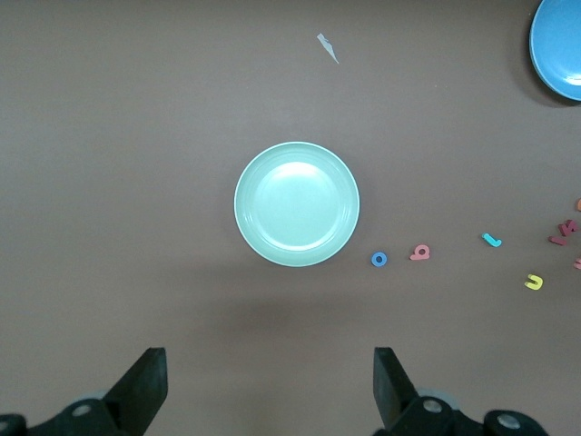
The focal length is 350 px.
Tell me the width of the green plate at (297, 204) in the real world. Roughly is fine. 20 centimetres
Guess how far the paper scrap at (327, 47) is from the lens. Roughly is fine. 55 centimetres
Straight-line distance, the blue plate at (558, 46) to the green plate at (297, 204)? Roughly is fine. 48 centimetres
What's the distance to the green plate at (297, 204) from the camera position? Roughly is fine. 57 centimetres
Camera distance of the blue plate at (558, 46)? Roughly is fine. 55 centimetres
